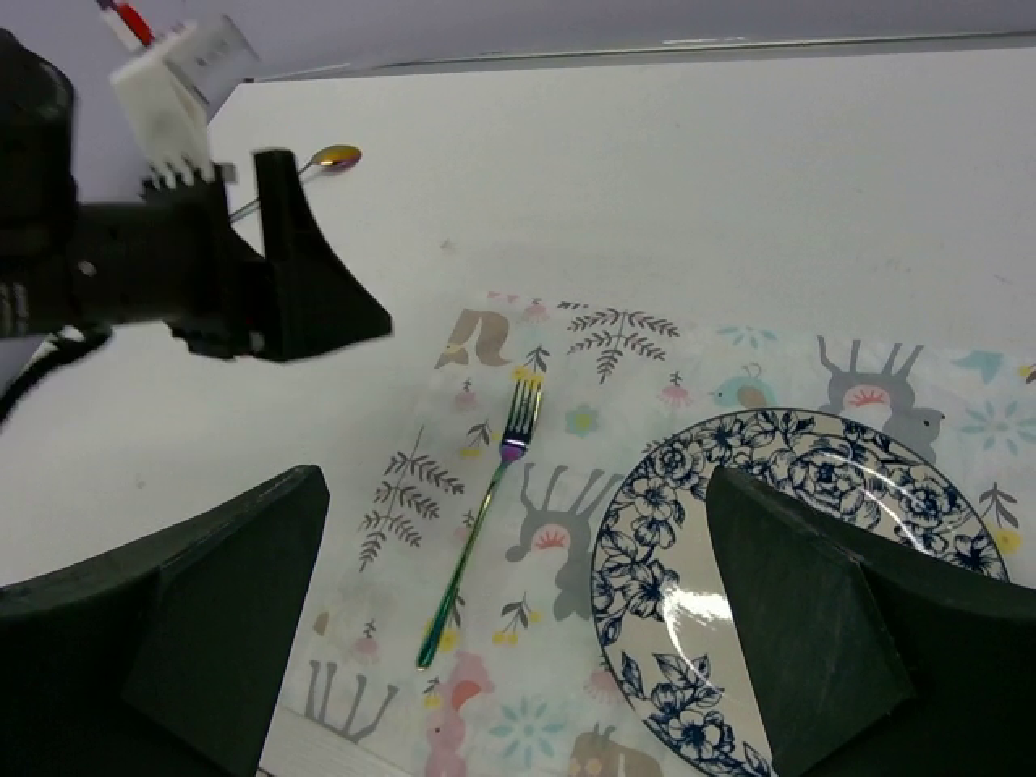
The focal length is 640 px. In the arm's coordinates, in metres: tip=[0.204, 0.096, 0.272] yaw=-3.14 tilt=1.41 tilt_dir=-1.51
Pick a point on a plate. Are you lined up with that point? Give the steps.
Plate: at (696, 559)
Where the gripper would land, going straight down: (658, 649)
Gap right in the picture ≈ 0.028 m
Gap up in the picture ≈ 0.050 m
Picture right, in the arm's axes = (cos(yaw), sin(yaw)) = (cos(-3.14), sin(-3.14)) = (-1.000, -0.002)
Picture up, in the arm's axes = (-sin(yaw), cos(yaw)) = (0.002, -1.000)
Move = gap right × picture right + gap up × picture up = 0.028 × (-1.000, -0.002) + 0.050 × (0.002, -1.000) = (-0.028, -0.050) m
Goal = tip + move = (0.204, 0.096) + (-0.028, -0.050) = (0.176, 0.046) m
Length of the move = √((-0.028)² + (-0.050)²) = 0.057 m
Lined up (within 0.02 m)? 0.057 ≥ 0.02, so no
